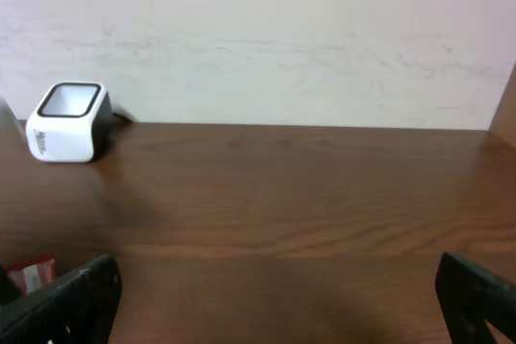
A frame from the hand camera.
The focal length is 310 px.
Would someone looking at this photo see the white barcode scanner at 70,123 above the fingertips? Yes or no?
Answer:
Yes.
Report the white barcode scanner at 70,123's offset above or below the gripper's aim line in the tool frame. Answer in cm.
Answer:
Down by 4.2cm.
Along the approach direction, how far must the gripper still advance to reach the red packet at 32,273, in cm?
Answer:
Approximately 12.6cm.
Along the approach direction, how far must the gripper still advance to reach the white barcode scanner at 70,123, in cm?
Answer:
Approximately 32.7cm.
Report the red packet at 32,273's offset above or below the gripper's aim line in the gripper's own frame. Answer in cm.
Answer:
Down by 11.5cm.
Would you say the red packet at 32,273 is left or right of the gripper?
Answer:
Left.
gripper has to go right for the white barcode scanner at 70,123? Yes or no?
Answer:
No.
